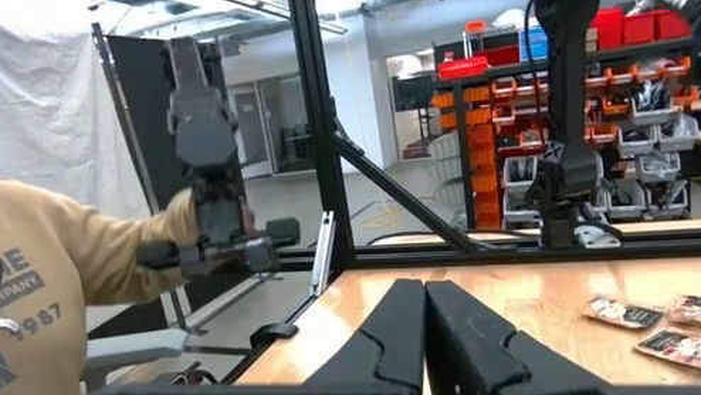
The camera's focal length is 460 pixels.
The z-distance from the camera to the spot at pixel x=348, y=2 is 459.9cm.
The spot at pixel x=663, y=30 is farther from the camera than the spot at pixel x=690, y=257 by 124.5cm.
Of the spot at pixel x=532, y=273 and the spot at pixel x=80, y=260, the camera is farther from the spot at pixel x=532, y=273.
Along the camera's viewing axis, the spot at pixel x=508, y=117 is 229.7cm out.
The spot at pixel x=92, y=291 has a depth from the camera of 54.0cm.
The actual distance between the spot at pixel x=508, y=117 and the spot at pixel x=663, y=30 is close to 73.5cm.
